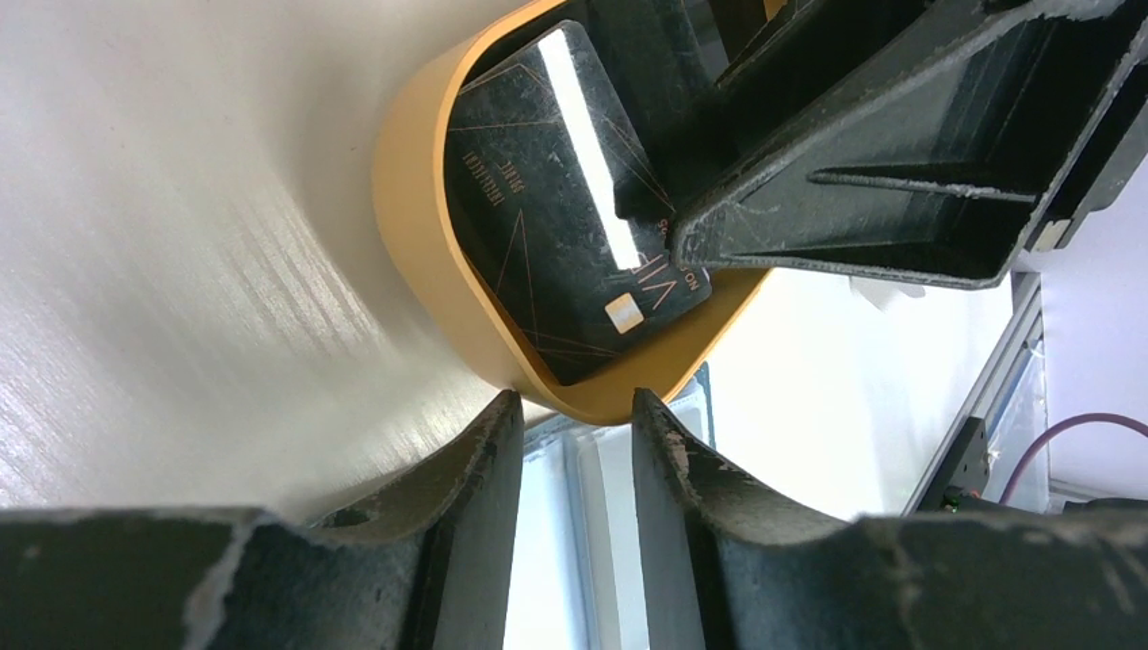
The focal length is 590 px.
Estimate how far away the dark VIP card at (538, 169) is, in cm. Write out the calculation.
Real size ≈ 8.2 cm
Edge pixels: (489, 71), (628, 348)
Size in pixels = √((628 - 489)² + (348 - 71)²) = 310 px
Depth = focal length · real size / size in pixels = 590 · 8.2 / 310 = 15.6 cm
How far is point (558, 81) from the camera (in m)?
0.14
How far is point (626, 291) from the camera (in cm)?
16.5
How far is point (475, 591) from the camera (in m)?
0.08
